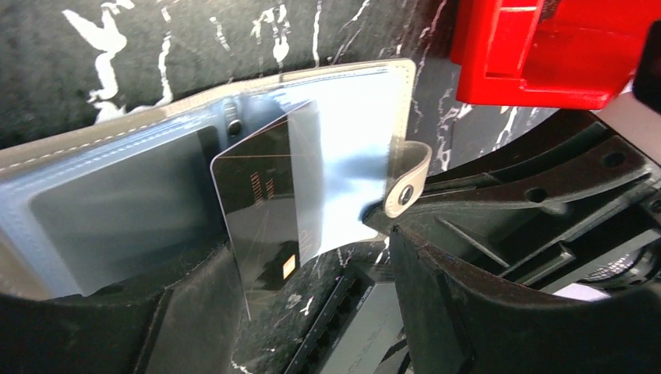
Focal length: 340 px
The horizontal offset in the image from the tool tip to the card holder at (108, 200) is 6.3 cm to the left.
